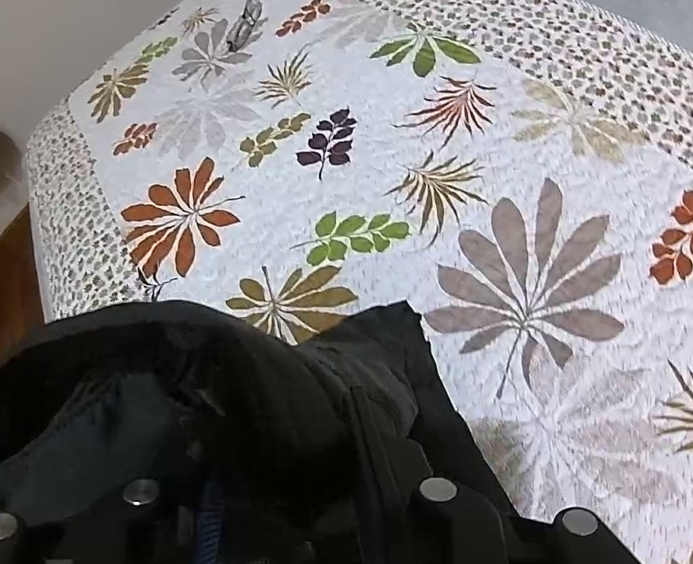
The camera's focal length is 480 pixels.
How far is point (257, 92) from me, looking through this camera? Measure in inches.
23.6 in

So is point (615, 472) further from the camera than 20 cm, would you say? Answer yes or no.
Yes

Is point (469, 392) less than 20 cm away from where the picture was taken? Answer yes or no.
No

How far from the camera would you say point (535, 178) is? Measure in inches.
16.5 in

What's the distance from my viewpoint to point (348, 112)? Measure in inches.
20.9 in

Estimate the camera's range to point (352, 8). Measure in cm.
62.5 cm

